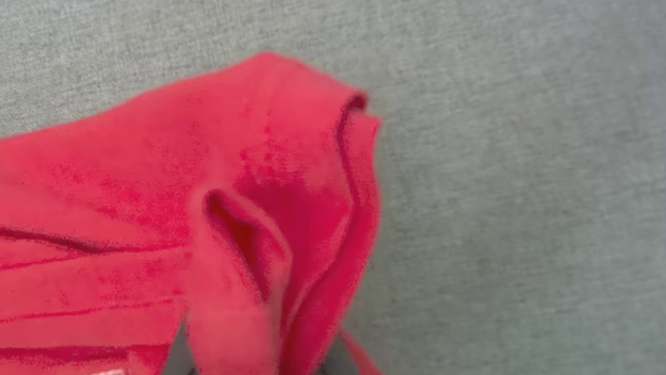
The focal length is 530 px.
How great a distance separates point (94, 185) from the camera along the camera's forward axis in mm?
135

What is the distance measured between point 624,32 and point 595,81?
16 millimetres

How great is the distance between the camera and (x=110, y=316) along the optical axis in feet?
0.43

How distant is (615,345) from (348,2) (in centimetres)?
12.4

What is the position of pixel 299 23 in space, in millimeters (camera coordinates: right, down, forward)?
(-11, -51, 167)

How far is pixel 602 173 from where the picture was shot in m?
0.16

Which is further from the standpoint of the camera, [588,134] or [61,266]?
[588,134]

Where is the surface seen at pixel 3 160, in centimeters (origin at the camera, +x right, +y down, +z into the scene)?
(-9.8, -0.9, 14.3)

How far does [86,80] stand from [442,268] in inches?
5.02

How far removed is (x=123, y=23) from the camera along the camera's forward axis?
0.553ft

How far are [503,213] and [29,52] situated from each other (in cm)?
16.1

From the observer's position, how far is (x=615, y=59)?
163 mm

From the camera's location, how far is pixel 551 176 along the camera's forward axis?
0.16 metres

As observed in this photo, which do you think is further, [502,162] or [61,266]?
[502,162]

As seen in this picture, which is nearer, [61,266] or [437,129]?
[61,266]

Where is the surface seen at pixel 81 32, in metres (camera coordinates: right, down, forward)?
(-0.084, -0.053, 0.168)

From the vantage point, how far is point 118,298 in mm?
130

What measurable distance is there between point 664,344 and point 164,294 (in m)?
0.13

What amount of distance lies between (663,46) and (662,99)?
16 mm

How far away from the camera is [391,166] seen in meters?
0.16

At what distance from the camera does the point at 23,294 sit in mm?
131
